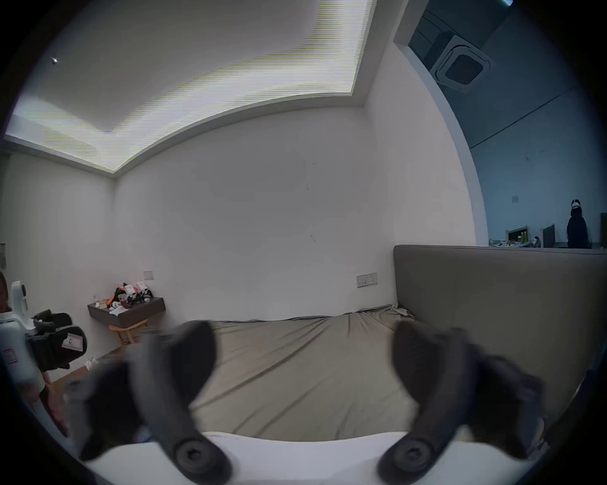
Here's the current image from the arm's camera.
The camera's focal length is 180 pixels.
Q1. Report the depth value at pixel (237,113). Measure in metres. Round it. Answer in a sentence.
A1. Along the camera's viewing axis, pixel (237,113) is 1.3 metres out.

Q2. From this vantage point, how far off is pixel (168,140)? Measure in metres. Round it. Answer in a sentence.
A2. From the viewpoint of this photo, pixel (168,140) is 1.3 metres away.

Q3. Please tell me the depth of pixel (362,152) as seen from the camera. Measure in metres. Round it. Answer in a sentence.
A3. The range from the camera to pixel (362,152) is 1.4 metres.

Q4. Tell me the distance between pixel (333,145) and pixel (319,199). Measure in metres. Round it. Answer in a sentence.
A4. The estimated distance from pixel (319,199) to pixel (333,145) is 0.5 metres.

